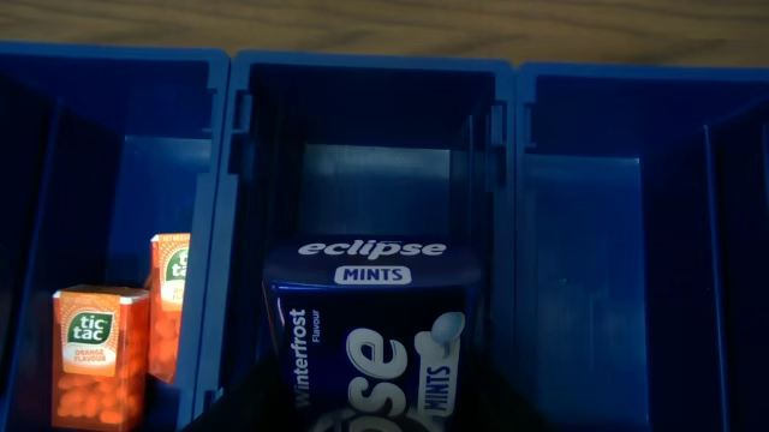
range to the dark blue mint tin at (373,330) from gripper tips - 0.036 metres
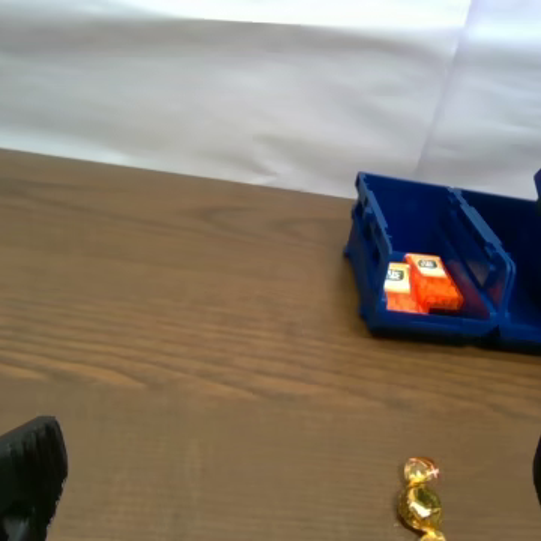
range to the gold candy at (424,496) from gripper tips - 0.204 metres
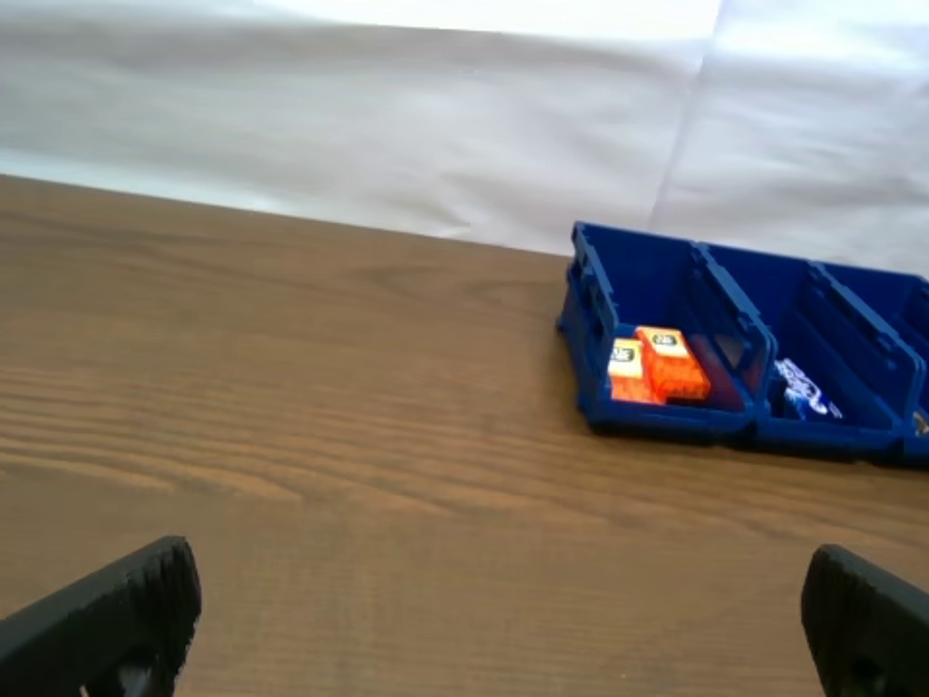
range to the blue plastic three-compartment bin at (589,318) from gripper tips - 0.328 metres
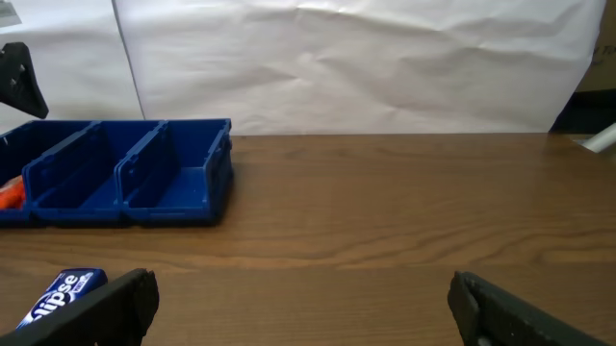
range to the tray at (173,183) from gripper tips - 0.405 metres
